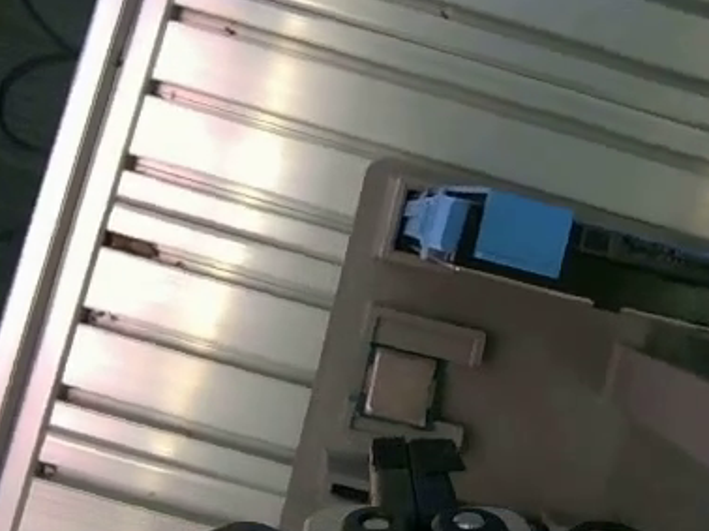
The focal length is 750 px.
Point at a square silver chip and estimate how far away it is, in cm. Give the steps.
Position in the image: (398, 383)
Endpoints: (393, 423), (407, 353)
Apparent size = √((407 - 393)² + (423 - 353)²) = 71 px
Physical size ≈ 3.3 cm
Distance = focal length · physical size / apparent size = 750 · 3.3 / 71 = 34.9 cm
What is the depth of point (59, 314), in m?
0.37
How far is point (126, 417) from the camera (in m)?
0.37
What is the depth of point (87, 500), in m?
0.37
